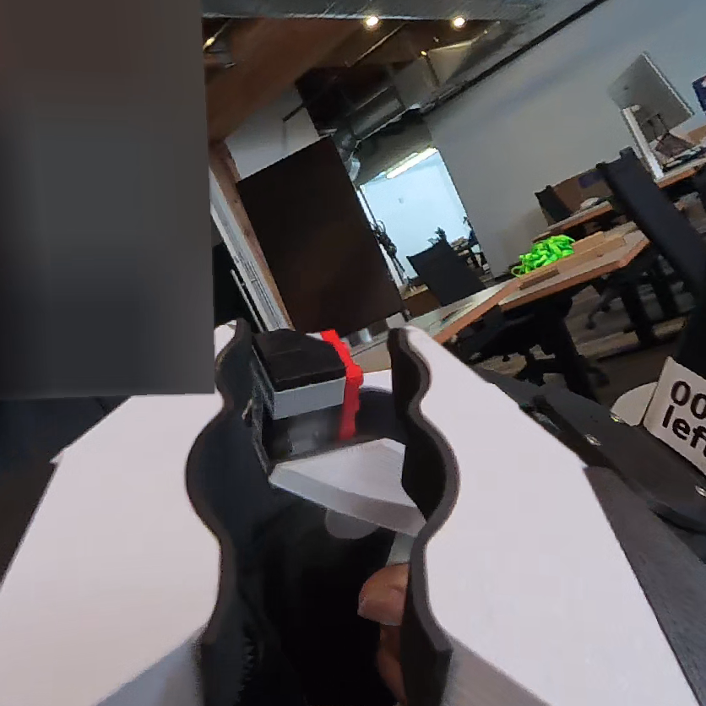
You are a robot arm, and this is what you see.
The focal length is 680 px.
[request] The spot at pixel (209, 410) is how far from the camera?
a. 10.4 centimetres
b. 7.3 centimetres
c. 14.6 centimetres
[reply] a
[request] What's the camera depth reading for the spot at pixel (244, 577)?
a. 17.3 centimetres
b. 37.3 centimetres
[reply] b
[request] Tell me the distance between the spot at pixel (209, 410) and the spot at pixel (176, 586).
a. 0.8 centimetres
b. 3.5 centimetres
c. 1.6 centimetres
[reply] b
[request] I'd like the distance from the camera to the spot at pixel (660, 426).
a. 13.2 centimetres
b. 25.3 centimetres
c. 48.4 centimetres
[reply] b
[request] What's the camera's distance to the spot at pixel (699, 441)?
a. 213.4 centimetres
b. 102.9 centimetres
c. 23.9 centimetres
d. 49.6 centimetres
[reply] c
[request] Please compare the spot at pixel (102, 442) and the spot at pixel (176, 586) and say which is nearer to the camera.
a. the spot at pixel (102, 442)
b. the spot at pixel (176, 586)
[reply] b
